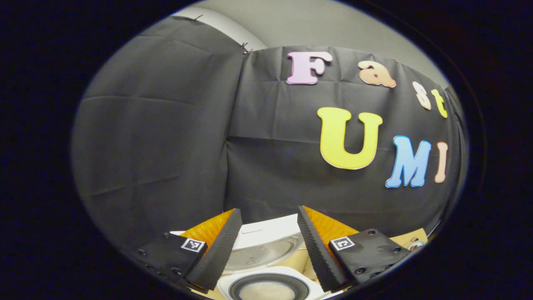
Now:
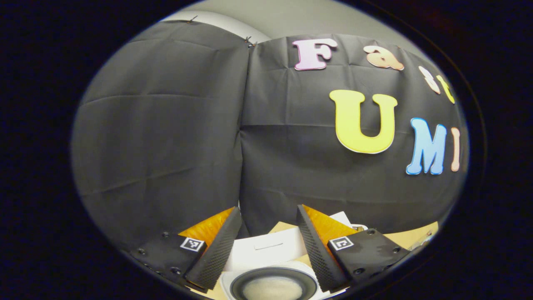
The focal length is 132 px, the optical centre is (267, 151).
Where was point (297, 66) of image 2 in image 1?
[289, 79]
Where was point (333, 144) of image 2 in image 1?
[317, 159]
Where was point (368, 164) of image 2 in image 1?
[349, 178]
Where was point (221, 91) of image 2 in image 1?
[211, 100]
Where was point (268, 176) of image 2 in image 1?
[252, 187]
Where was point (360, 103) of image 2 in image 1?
[346, 121]
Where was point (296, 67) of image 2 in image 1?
[288, 81]
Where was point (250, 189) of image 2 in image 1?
[234, 199]
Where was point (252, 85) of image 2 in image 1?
[243, 96]
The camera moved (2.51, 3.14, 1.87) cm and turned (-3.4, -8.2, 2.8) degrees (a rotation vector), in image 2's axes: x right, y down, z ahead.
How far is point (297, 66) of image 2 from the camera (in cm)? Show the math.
Same point in image 1: (289, 79)
Lens distortion: too large to triangulate
Depth by eye ≈ 62.4 cm
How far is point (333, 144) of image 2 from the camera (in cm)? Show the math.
Same point in image 1: (317, 159)
Lens distortion: too large to triangulate
Depth by eye ≈ 55.9 cm
